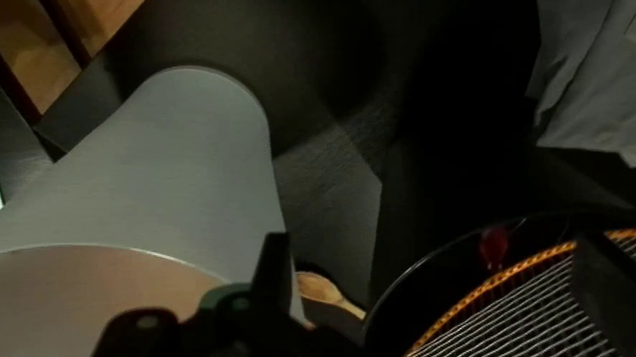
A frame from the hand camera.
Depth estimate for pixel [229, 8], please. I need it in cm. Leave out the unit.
53.2

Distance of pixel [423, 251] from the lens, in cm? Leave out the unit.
35.9

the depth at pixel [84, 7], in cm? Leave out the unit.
133.2

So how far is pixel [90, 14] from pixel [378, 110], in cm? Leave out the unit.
103.9

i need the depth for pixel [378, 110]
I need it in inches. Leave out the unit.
23.4

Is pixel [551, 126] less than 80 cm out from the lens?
Yes.

